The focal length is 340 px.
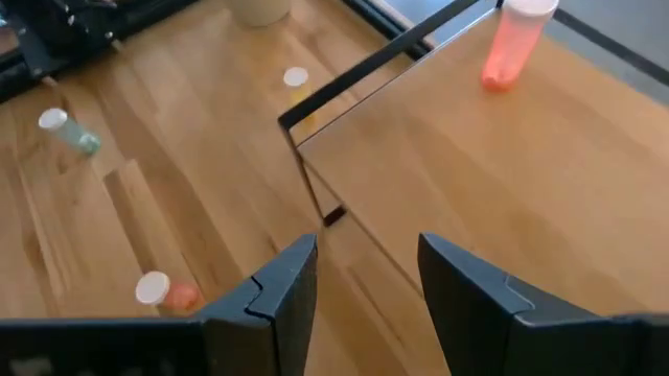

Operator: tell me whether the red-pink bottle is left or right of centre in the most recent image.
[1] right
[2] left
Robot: 1
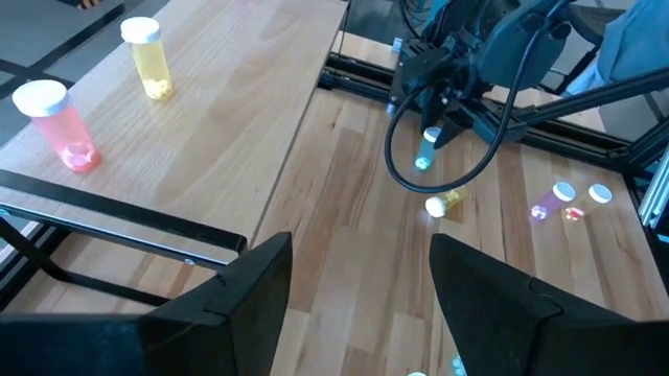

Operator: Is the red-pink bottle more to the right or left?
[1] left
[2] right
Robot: 1
